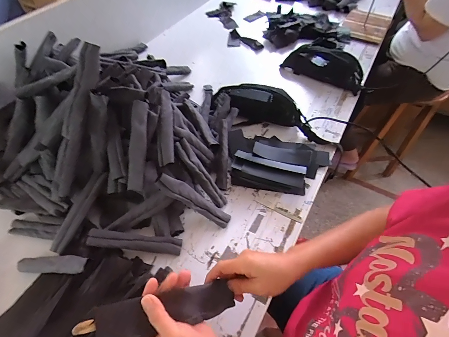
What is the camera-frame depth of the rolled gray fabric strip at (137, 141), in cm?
53.5
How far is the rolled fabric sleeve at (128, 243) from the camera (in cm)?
53.2
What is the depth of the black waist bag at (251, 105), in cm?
78.7
